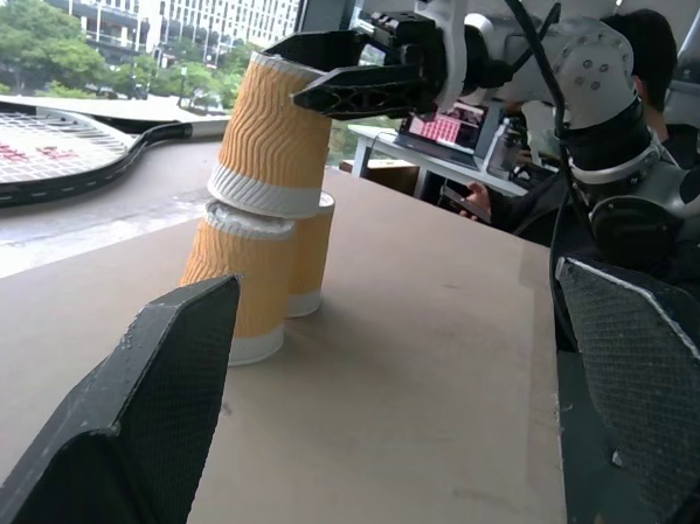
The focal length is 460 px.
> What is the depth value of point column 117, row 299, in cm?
29.7 cm
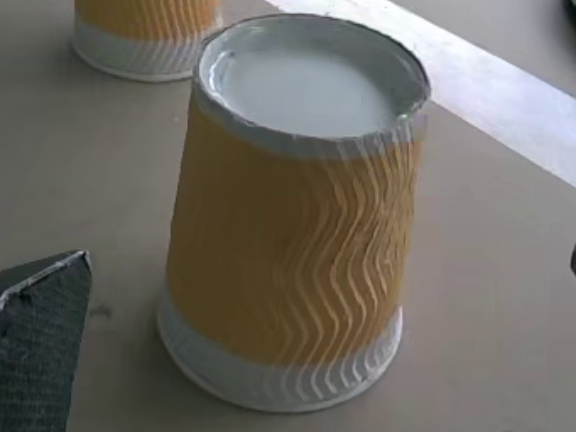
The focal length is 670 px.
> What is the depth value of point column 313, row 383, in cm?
16.6 cm
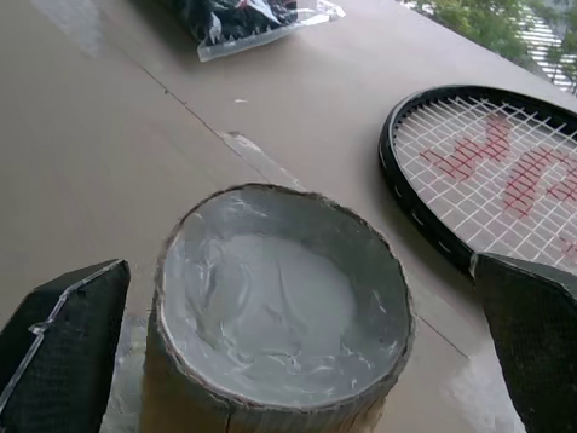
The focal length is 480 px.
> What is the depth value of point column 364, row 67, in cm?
44.9 cm
